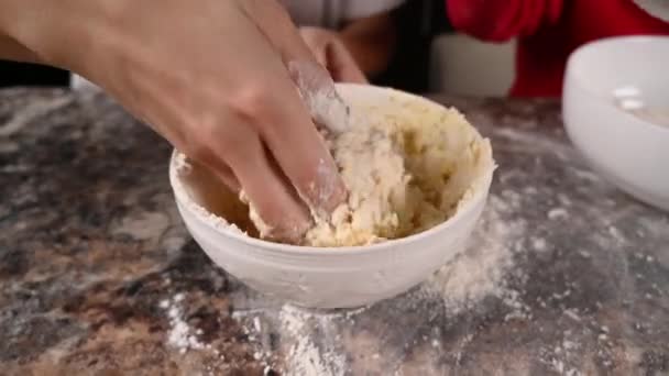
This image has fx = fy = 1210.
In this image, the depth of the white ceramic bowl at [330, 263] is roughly 684 mm.
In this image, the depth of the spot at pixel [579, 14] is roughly 1064 mm.
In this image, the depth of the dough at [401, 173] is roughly 754 mm.
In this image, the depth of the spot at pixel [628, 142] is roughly 827 mm.
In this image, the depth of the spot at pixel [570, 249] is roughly 822 mm.
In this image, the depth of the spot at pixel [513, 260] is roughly 809 mm.
